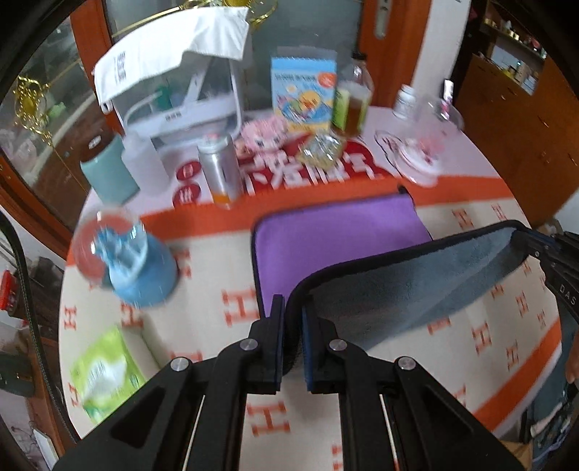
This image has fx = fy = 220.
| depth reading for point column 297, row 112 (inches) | 15.8 |
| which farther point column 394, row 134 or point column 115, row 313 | point column 394, row 134 |
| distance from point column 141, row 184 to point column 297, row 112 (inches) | 13.2 |
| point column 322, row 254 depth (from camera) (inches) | 11.9 |
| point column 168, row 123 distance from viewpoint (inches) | 13.0 |
